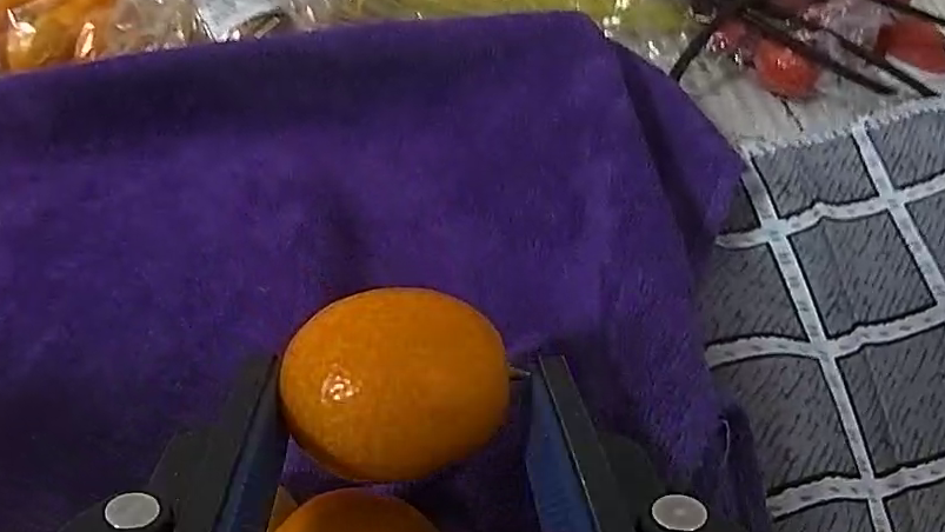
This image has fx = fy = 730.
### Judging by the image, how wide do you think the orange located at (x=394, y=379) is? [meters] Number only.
0.035

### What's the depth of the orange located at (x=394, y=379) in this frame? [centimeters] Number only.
10.3

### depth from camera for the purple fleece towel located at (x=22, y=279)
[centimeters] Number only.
21.3

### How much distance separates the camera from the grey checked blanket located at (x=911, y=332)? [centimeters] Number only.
14.8

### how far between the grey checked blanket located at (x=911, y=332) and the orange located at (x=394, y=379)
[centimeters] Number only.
13.6

